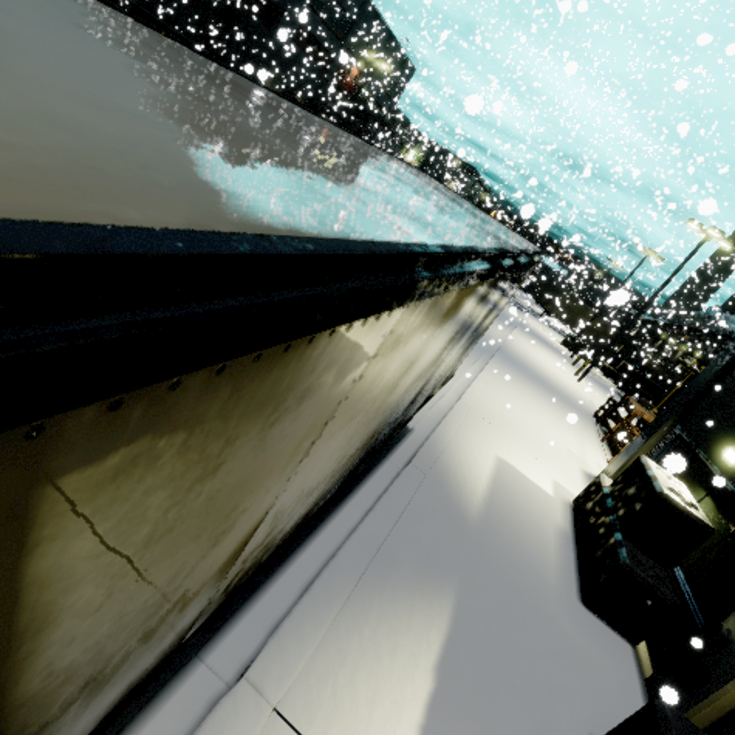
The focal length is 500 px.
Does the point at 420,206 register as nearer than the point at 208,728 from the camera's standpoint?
Yes

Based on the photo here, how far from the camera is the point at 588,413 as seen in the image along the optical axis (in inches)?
882

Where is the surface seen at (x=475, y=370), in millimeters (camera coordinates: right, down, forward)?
(3835, 115, 17871)

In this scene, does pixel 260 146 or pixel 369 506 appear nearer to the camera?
pixel 260 146

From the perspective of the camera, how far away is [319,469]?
2.90 metres

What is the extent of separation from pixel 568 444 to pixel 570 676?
10.4m

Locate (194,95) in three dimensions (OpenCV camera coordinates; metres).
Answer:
(-0.66, -1.03, 1.85)

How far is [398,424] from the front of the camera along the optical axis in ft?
20.1

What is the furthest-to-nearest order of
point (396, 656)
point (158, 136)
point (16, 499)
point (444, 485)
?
point (444, 485)
point (396, 656)
point (158, 136)
point (16, 499)

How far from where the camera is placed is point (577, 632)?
279 inches

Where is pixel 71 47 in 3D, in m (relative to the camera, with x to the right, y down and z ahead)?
(-0.83, -0.89, 1.35)

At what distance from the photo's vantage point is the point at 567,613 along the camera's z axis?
7.33 meters

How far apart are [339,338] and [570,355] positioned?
41.6m

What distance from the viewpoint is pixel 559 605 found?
7.38m

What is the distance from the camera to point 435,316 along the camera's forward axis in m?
2.75

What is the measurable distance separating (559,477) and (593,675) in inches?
253

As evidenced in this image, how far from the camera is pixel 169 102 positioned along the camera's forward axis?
1.46m

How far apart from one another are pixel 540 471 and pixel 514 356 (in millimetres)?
12599

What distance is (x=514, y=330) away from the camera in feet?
107

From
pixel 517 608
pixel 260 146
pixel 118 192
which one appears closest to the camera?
pixel 118 192

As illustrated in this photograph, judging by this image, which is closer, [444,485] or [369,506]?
[369,506]

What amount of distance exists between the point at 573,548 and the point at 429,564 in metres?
4.37

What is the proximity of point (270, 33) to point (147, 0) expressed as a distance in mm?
12935
